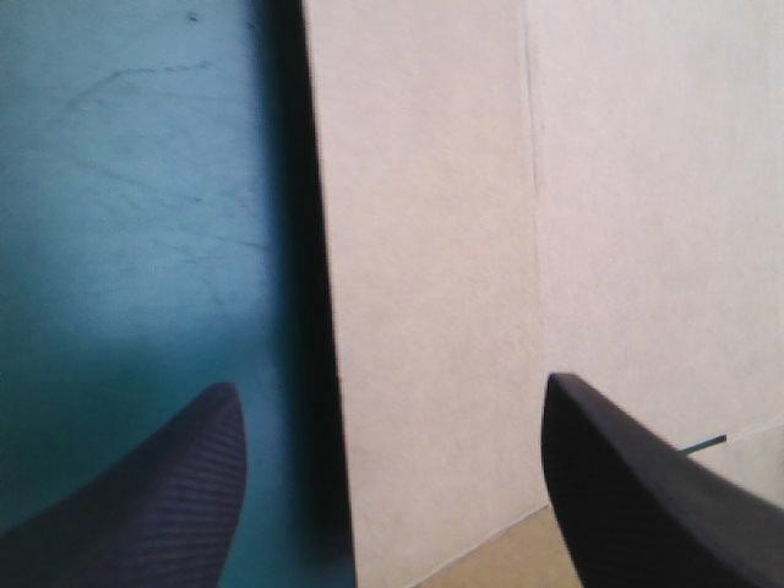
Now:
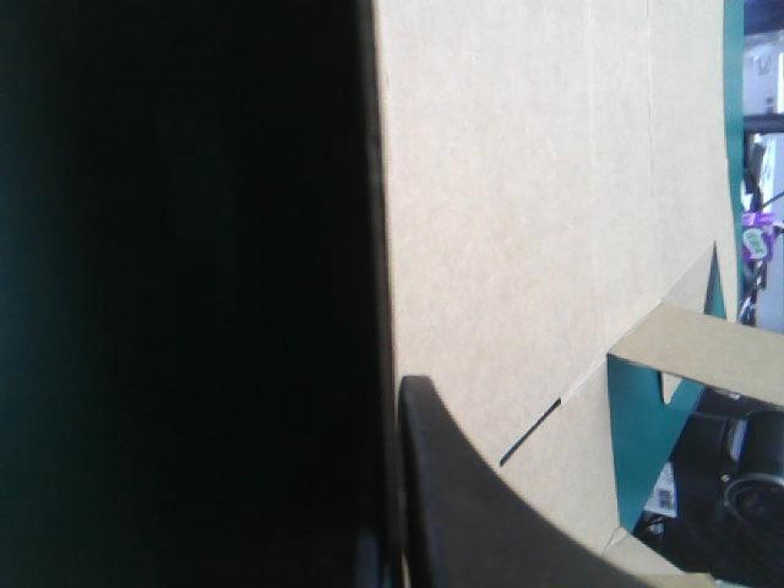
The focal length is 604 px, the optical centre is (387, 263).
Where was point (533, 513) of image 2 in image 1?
on the gripper
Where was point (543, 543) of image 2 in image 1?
on the gripper
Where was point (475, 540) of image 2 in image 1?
on the gripper
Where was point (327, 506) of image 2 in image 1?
on the gripper
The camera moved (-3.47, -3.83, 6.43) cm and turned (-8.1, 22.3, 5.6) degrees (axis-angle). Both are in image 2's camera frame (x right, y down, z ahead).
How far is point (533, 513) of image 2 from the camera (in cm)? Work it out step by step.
Match in image 1: it moves with the camera, so can't triangulate
Estimated depth ≈ 7.2 cm
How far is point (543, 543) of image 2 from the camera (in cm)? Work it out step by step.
Match in image 1: it moves with the camera, so can't triangulate
Estimated depth ≈ 6.5 cm
